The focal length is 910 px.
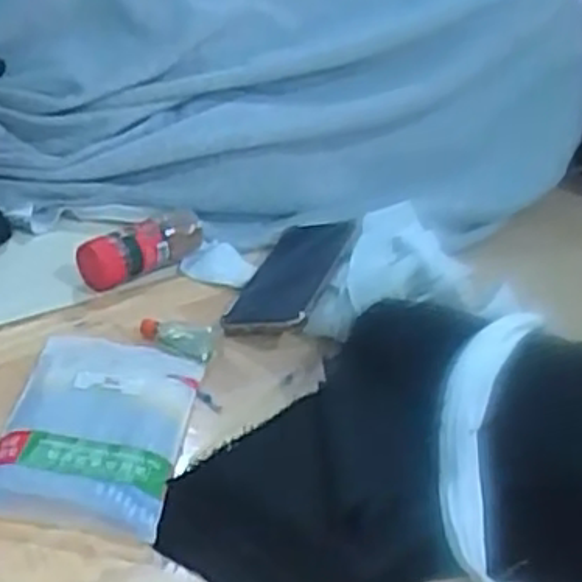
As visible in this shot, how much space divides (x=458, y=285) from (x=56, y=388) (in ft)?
1.008

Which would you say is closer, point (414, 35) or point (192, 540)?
point (192, 540)

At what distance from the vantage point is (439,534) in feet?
1.689

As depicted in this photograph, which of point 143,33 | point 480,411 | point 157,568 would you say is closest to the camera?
point 157,568

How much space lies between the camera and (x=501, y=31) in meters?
0.914

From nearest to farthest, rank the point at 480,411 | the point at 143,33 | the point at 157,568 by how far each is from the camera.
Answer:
the point at 157,568
the point at 480,411
the point at 143,33

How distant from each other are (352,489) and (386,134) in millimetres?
433

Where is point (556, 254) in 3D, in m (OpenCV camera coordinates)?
(0.256, -0.033, 0.902)

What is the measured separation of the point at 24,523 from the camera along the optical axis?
1.686ft

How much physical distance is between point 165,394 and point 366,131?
0.371 metres

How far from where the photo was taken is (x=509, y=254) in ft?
2.861

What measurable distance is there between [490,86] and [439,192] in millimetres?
118

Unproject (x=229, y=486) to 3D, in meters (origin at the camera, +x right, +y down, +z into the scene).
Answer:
(-0.038, 0.119, 0.544)

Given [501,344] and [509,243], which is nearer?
[501,344]

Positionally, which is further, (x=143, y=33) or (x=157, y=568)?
(x=143, y=33)

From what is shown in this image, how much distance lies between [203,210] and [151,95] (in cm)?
11.4

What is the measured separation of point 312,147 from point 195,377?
30.0 centimetres

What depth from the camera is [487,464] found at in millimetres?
538

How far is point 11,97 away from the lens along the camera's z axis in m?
0.854

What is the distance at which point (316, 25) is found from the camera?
2.858 feet

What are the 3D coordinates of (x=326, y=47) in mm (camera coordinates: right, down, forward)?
(31, -221, 865)

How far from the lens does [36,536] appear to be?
51.0cm

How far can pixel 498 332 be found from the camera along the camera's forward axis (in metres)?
0.607
